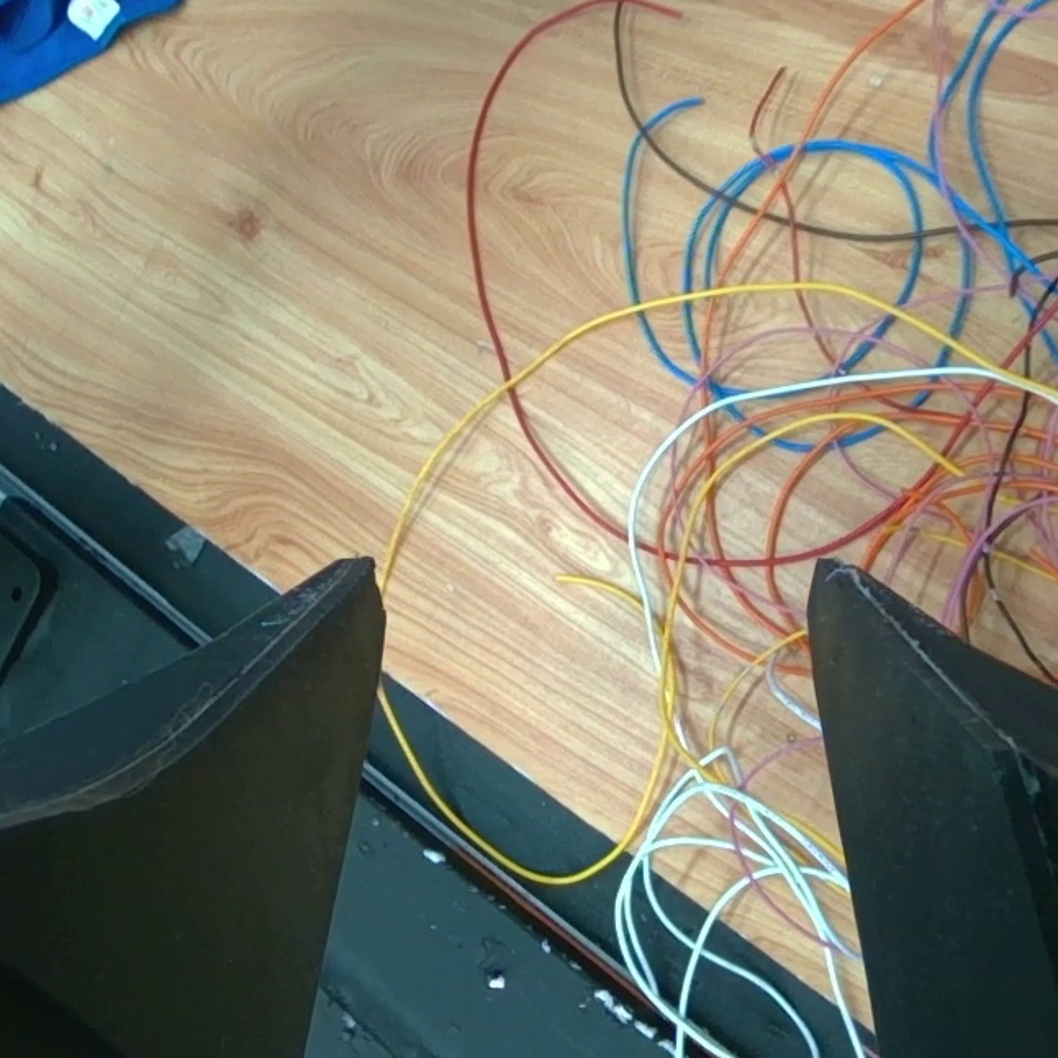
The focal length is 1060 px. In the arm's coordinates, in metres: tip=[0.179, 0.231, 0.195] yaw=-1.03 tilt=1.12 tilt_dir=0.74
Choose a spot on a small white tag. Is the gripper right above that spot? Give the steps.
Small white tag: pixel (94, 7)
Going straight down, the gripper lands at: (829, 633)
Error right in the picture ≈ -0.306 m
Error up in the picture ≈ 0.278 m
Picture right, in the arm's axes = (cos(yaw), sin(yaw)) = (cos(-1.03), sin(-1.03)) = (0.515, -0.857)
Picture up, in the arm's axes = (-sin(yaw), cos(yaw)) = (0.857, 0.515)
Move = error right × picture right + error up × picture up = -0.306 × (0.515, -0.857) + 0.278 × (0.857, 0.515) = (0.081, 0.405) m
Target = tip + move = (0.179, 0.231) + (0.081, 0.405) = (0.260, 0.636) m
Length of the move = √(0.081² + 0.405²) = 0.413 m
Lined up (within 0.02 m)? 0.413 ≥ 0.02, so no
